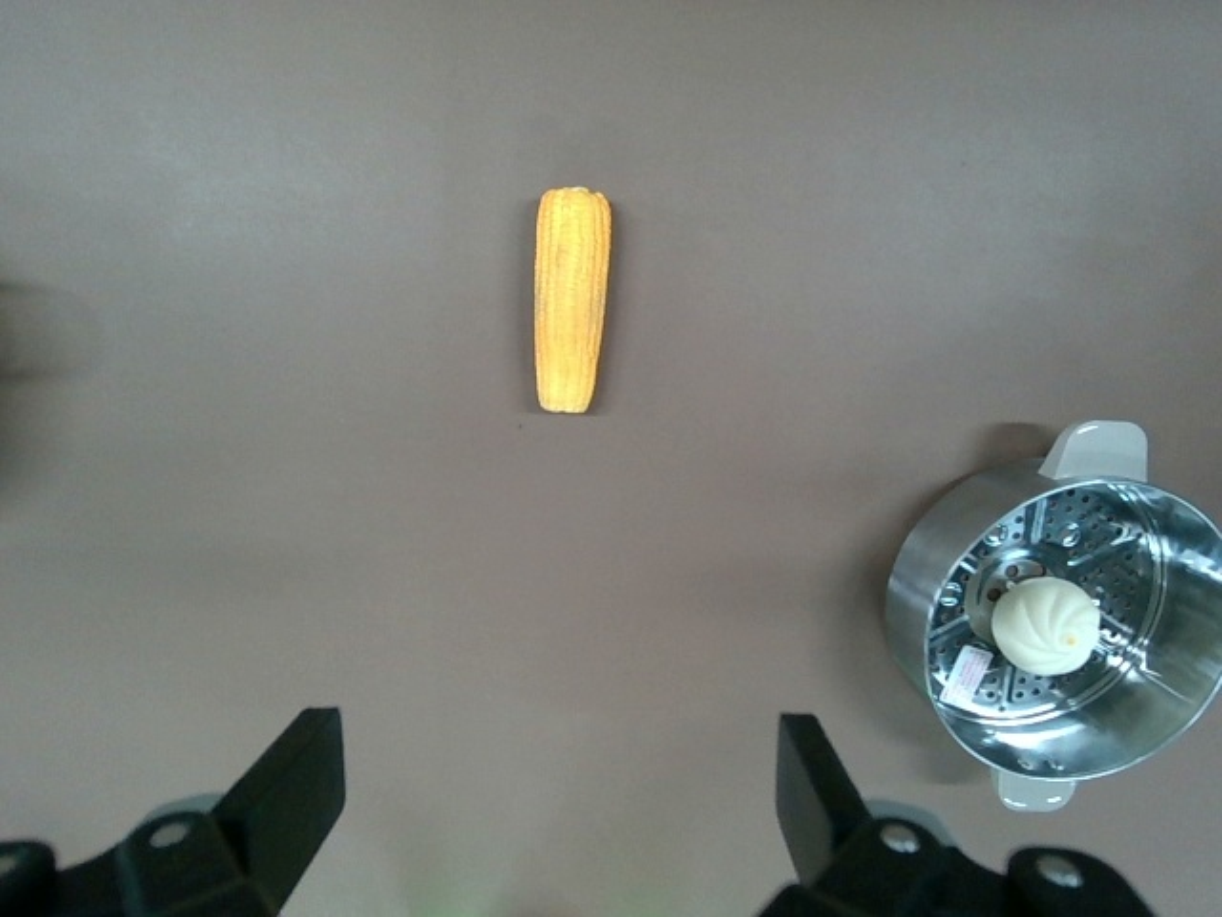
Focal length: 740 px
The corn is the target. Which way does the pot handle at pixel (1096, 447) have to move in the image to reach it, right or left? -> Left
At a 58 mm opening, is the pot handle narrow enough for the gripper fingers? -> Yes
Estimate the width of the corn: is it below 30 mm? -> No
quick one: in the image, would the corn go down or up to get to the pot handle? -> Down
